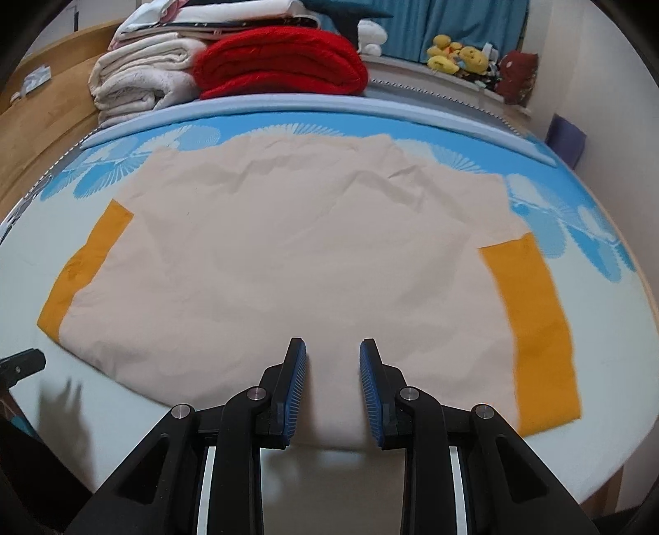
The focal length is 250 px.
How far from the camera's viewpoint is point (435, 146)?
1.619 ft

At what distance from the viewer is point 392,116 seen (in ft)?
1.91

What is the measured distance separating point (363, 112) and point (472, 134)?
0.34 m

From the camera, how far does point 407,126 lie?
1.826 ft

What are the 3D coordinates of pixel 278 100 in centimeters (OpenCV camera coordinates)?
(-14.8, -50.8, 58.4)

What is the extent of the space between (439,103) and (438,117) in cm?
38.3

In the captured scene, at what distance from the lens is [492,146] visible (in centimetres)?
59.2

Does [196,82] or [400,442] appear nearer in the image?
[400,442]

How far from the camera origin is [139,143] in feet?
1.56

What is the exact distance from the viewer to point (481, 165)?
18.49 inches

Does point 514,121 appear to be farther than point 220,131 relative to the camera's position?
Yes

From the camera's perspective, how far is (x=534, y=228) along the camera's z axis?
1.144ft

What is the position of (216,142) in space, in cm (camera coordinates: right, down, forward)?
(-23.7, -28.4, 43.7)

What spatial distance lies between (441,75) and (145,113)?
4.267 ft

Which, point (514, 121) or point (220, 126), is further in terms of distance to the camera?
point (514, 121)

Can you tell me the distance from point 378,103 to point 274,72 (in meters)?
0.34

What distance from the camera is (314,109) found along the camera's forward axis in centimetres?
57.6
